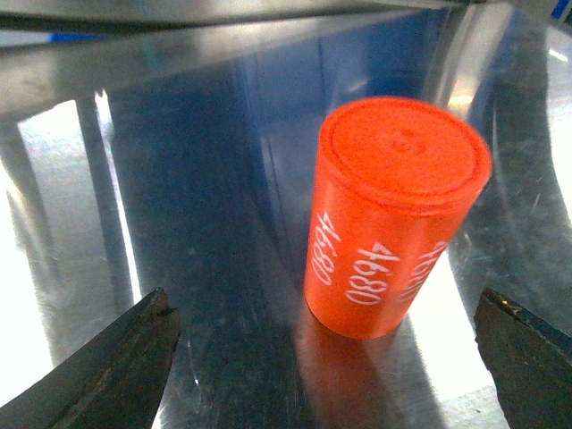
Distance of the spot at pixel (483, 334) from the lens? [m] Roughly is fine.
~0.10 metres
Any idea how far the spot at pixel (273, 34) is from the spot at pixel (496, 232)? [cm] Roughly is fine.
~31 centimetres
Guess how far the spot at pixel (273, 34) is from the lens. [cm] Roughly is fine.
~38 centimetres
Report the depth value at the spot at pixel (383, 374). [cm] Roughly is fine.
~15 centimetres
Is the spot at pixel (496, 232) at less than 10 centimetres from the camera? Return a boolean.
False
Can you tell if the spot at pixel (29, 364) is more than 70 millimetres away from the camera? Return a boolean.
True
